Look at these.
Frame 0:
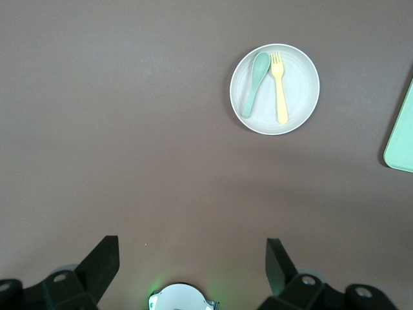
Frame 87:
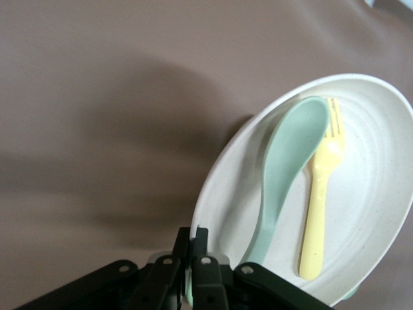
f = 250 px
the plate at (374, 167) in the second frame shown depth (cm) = 20
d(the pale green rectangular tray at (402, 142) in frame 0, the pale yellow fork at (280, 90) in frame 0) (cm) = 31
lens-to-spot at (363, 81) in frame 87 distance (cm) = 15
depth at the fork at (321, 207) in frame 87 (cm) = 19
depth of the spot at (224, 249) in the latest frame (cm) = 17
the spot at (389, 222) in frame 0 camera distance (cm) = 64
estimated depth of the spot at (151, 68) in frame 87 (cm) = 24
